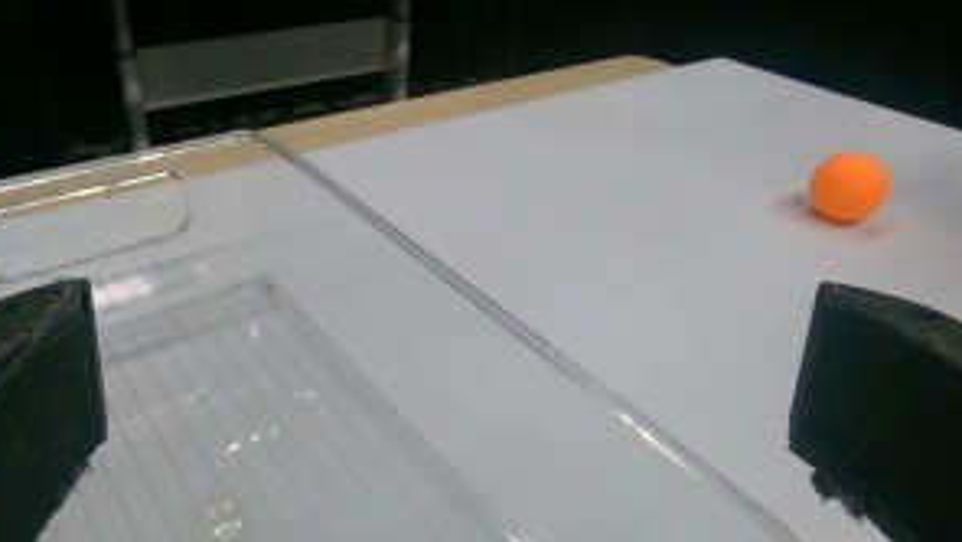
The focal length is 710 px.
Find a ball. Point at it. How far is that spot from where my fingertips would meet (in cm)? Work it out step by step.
Where the fingertips would meet: pixel (445, 304), depth ≈ 11.4 cm
Ball: pixel (846, 187), depth ≈ 40.4 cm
Ahead = object depth - fingertip depth = 40.4 - 11.4 = 29.0 cm
Right of the fingertips ≈ 25.6 cm
Down from the fingertips ≈ -4.8 cm
Distance = sqrt(ahead^2 + right^2 + down^2) = sqrt(29.0^2 + 25.6^2 + (-4.8)^2) = 39.0 cm
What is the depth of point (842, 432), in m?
0.077
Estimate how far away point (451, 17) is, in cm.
227.3
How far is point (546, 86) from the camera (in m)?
0.678
